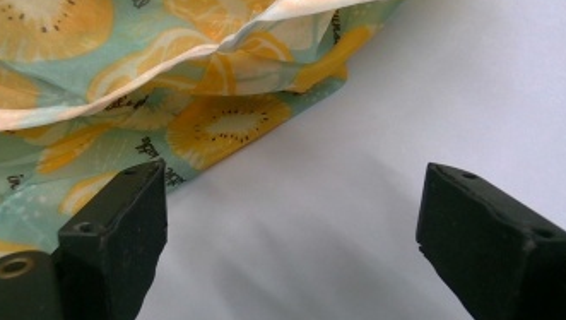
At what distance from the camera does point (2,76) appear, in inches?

It's about 3.5 inches away.

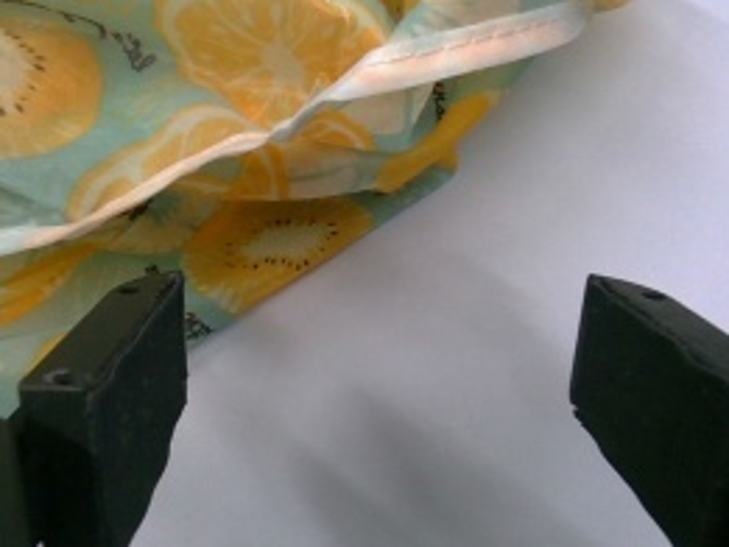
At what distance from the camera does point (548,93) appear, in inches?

It's about 7.2 inches away.

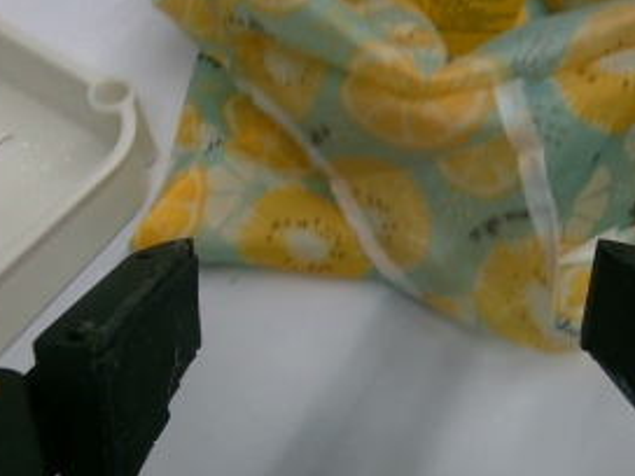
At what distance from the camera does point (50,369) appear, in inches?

It's about 2.5 inches away.

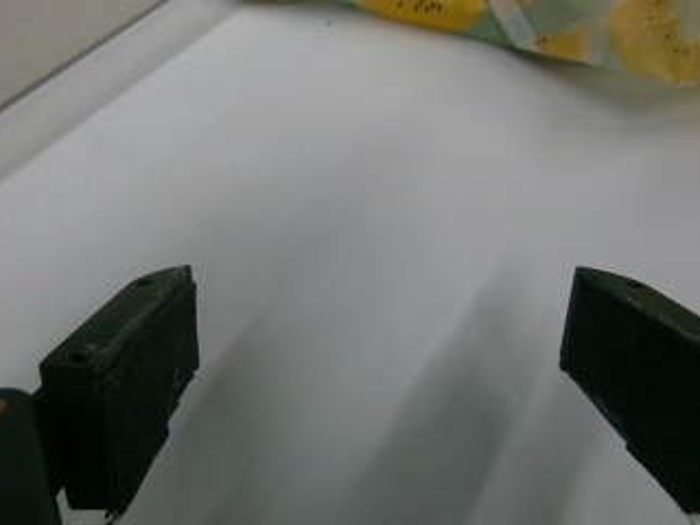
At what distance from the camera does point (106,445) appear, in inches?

It's about 2.5 inches away.

